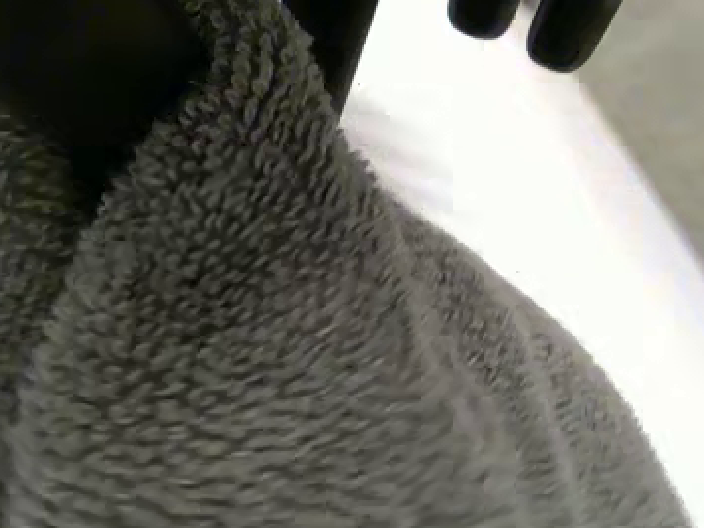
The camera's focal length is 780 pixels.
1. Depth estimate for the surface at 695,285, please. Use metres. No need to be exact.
It's about 0.66 metres away.
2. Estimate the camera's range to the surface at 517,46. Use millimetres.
Its depth is about 728 millimetres.
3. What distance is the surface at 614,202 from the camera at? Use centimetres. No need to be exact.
Depth: 64 centimetres.
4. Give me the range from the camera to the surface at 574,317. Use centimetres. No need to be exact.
47 centimetres, roughly.
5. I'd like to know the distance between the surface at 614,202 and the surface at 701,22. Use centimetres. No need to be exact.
That's roughly 23 centimetres.
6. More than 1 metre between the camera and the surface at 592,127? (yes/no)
no
